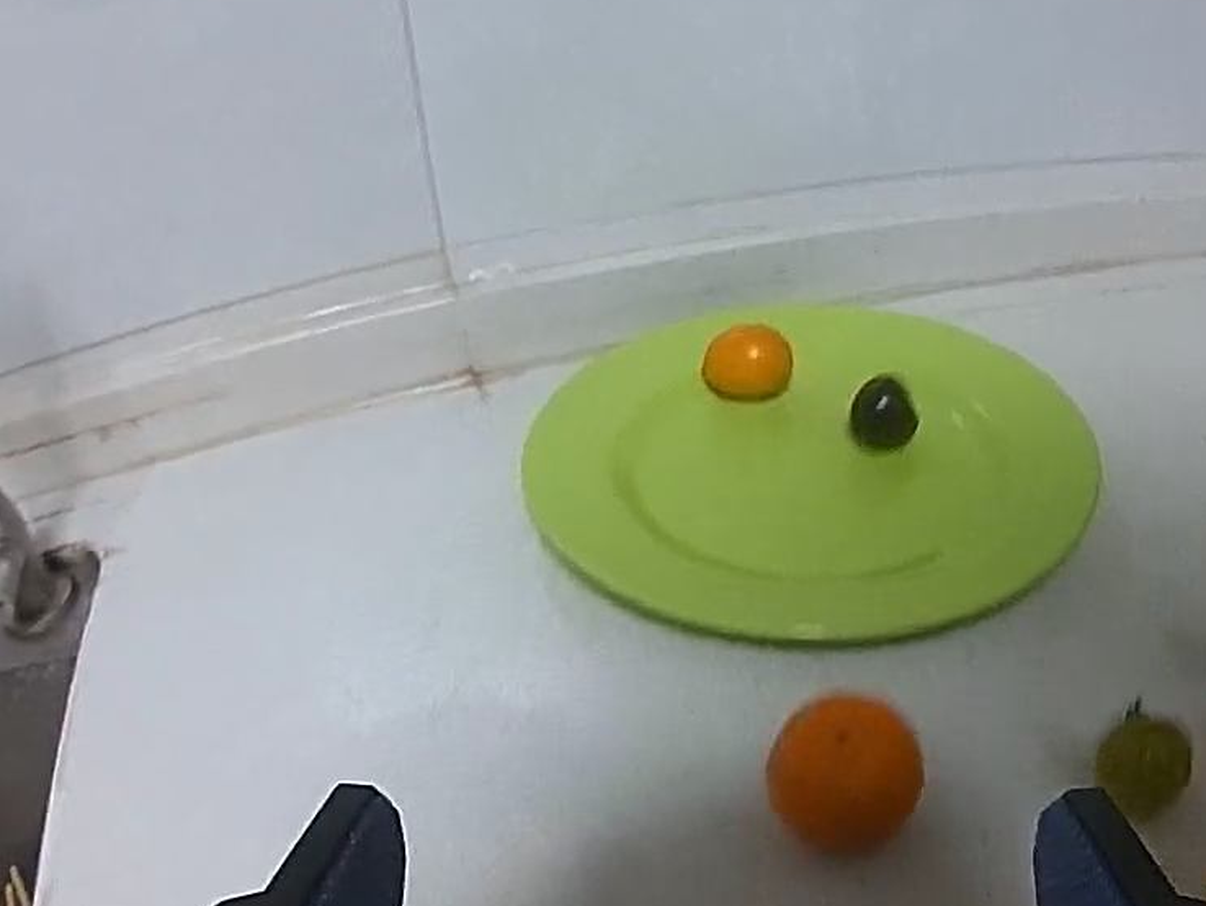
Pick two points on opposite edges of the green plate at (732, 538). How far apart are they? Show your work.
Actual size ~ 21.5 cm
Opposite edges: (520, 475), (1103, 475)
Size in the image = 1103 - 520 = 583 px
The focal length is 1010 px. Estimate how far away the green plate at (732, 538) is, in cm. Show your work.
Depth = focal length * actual size / size in the image = 1010 * 21.5 / 583 = 37.2 cm
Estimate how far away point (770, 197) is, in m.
0.474
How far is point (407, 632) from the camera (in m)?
0.331
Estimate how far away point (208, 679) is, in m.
0.315
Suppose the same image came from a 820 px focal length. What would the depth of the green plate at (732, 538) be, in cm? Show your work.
Depth = focal length * actual size / size in the image = 820 * 21.5 / 583 = 30.2 cm
